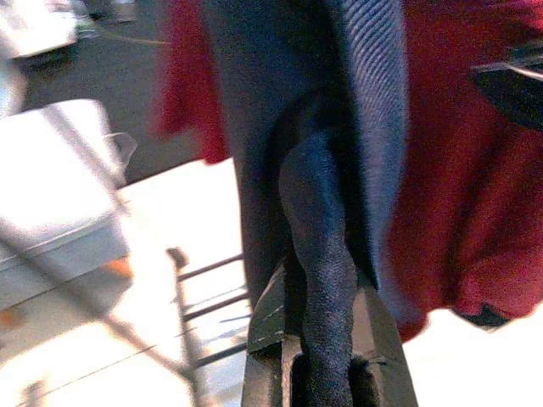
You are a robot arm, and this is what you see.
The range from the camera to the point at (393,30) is 7 centimeters.
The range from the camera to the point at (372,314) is 7 centimeters.
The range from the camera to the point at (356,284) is 7 centimeters.
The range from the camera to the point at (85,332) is 90 centimeters.
